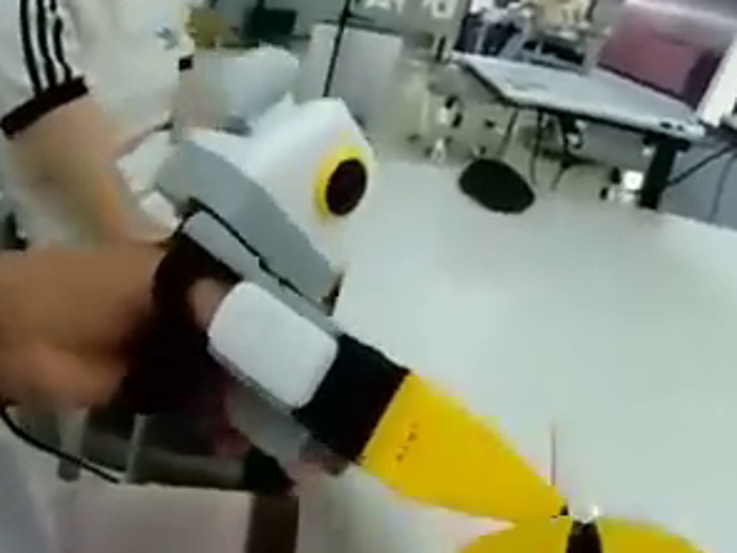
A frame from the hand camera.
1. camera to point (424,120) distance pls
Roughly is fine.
418 cm
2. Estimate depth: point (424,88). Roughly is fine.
419 cm
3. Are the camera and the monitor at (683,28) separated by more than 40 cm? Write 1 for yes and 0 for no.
1
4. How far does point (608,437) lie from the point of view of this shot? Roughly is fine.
25 cm
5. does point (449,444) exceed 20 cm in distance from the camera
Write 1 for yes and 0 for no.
0
